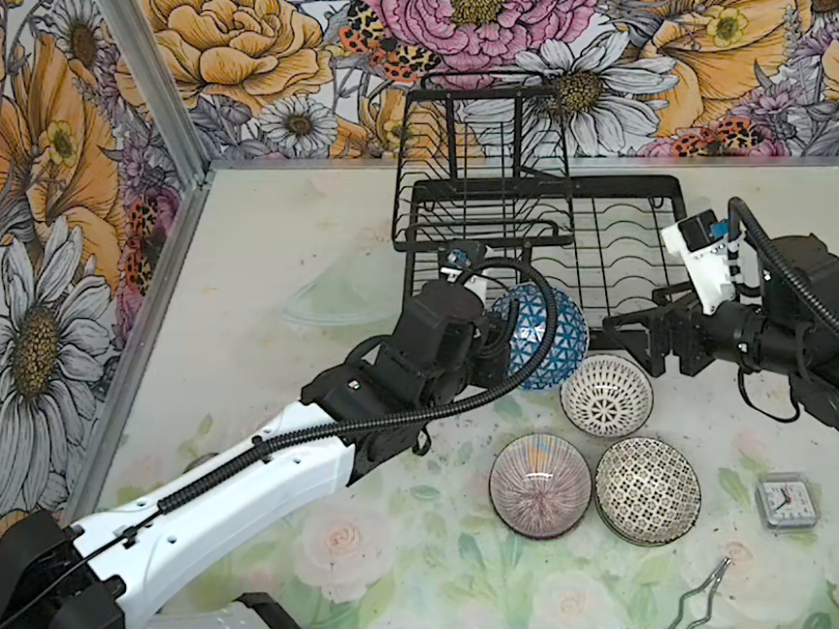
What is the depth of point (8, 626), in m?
0.412
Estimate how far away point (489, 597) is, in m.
0.811
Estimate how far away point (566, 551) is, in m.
0.845
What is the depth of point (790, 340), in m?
0.642
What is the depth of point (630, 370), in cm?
93.6
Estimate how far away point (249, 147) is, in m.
1.255
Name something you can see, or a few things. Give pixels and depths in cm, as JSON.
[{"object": "purple striped bowl", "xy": [540, 486], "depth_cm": 86.7}, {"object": "black white dotted bowl", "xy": [648, 492], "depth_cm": 85.8}, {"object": "small clear square clock", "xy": [787, 502], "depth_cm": 85.8}]
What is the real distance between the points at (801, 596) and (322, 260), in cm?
77.2
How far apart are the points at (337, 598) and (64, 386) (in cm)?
43.7
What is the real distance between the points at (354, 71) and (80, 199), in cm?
41.7
